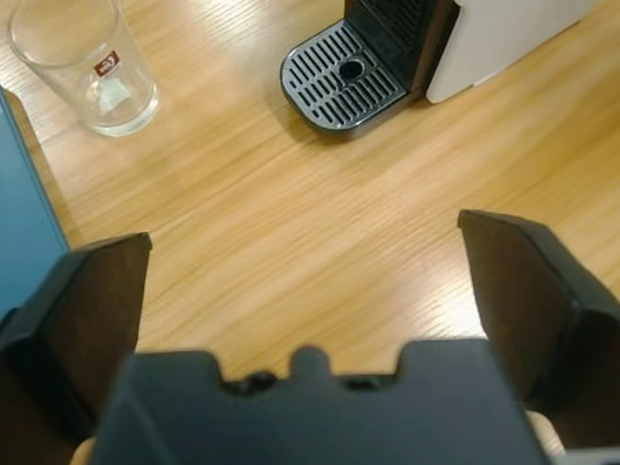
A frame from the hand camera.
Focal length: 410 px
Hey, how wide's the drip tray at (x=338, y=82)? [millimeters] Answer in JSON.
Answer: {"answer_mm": 72}
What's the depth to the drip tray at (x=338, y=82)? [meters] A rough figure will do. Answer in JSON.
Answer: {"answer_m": 0.31}
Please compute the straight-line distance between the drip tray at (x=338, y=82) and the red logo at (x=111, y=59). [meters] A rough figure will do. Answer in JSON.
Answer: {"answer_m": 0.16}
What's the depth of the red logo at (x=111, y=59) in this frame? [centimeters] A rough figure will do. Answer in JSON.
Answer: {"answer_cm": 26}
